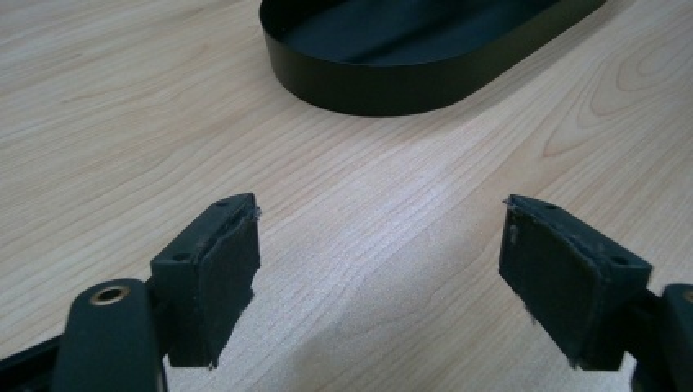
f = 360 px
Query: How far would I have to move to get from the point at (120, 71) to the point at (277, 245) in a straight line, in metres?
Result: Approx. 0.190 m
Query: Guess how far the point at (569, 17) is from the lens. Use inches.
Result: Approx. 9.0 in
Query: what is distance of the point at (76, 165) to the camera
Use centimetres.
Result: Approx. 18.5 cm
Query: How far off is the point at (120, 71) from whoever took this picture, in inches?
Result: Approx. 9.5 in
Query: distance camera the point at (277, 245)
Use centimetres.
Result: Approx. 14.8 cm
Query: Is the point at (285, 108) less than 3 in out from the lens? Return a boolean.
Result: False
